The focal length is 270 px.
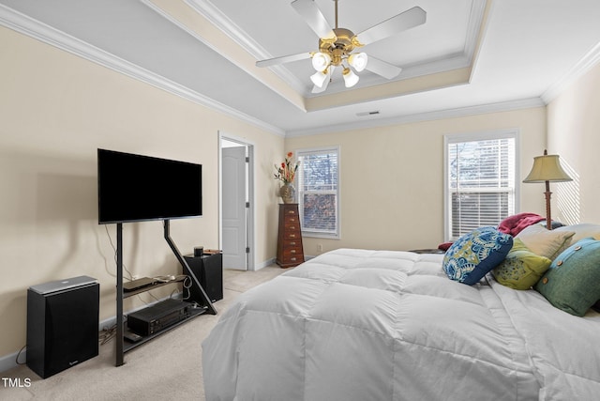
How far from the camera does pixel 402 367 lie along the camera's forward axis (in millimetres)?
1117

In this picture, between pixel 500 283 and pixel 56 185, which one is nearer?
pixel 500 283

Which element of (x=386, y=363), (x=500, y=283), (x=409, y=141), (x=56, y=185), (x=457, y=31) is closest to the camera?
(x=386, y=363)

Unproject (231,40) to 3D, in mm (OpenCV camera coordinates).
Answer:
(-670, -1549, 2646)

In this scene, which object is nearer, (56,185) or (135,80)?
(56,185)

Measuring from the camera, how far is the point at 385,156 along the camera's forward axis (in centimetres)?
456

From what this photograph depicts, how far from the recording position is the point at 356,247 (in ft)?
15.6

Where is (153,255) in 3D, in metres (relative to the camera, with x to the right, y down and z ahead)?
(-1.63, 0.61, 3.02)

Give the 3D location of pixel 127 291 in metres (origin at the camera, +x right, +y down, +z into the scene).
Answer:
(-1.53, 0.80, 2.41)

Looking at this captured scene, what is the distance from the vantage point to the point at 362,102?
383 cm

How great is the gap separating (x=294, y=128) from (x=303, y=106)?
104 centimetres

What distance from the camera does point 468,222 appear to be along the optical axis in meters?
4.08

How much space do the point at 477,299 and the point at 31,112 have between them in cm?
330

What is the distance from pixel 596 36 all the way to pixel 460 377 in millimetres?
2968

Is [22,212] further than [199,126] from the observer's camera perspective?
No

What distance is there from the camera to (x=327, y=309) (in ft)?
4.45

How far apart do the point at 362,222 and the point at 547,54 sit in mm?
3063

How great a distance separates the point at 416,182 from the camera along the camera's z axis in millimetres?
4340

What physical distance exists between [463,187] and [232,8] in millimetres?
3799

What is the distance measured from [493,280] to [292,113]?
3.46 metres

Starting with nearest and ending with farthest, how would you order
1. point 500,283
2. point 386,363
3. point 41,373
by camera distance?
point 386,363 → point 500,283 → point 41,373

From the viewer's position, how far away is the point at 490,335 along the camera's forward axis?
1.09 metres

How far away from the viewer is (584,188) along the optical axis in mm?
2748
